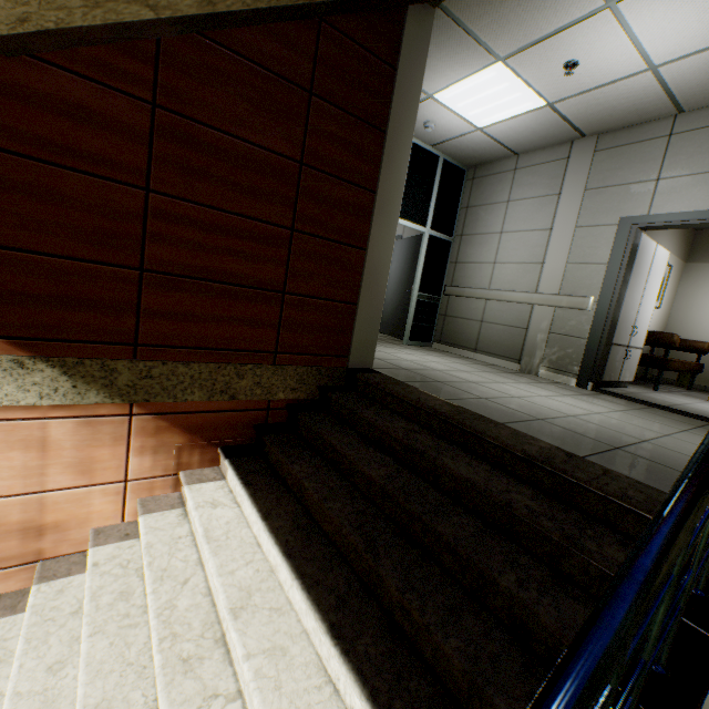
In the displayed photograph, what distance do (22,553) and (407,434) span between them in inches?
103

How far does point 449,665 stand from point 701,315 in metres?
9.46

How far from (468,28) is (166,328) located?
3834 millimetres

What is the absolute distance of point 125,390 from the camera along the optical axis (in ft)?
7.86

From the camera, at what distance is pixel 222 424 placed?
2852 mm

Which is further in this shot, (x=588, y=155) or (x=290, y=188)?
(x=588, y=155)

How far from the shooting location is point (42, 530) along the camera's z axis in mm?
2332

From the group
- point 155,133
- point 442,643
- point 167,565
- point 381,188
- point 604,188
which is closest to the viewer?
point 442,643

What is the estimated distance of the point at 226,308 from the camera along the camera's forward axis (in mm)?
2676

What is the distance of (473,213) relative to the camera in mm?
6234

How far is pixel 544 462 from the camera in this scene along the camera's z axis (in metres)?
1.82

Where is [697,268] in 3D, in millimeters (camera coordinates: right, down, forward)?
(7280, -1823, 7527)

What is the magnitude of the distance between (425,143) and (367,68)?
3205 mm

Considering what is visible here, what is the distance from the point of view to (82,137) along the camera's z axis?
2029mm

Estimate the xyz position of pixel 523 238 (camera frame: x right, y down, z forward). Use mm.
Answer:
(2601, -1782, 5457)

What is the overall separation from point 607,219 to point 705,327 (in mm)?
5083

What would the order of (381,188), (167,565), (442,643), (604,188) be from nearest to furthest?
(442,643) → (167,565) → (381,188) → (604,188)

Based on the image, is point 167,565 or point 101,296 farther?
point 101,296

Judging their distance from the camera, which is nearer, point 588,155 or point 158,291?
point 158,291

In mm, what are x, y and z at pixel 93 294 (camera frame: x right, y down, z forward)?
(-1629, -377, 2213)

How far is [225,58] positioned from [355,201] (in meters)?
1.29

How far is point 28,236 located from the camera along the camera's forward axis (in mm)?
1994

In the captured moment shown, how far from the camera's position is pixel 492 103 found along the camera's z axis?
14.4ft
